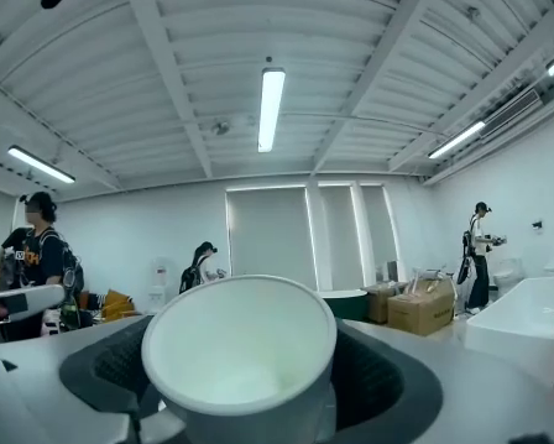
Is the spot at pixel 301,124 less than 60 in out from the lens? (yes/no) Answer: no
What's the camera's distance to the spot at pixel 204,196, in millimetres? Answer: 3717
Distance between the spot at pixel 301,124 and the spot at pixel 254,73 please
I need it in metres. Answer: 1.206
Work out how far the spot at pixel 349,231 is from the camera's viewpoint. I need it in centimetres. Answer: 424.0
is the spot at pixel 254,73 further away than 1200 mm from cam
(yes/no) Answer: yes
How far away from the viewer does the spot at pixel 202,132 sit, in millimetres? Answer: 2578
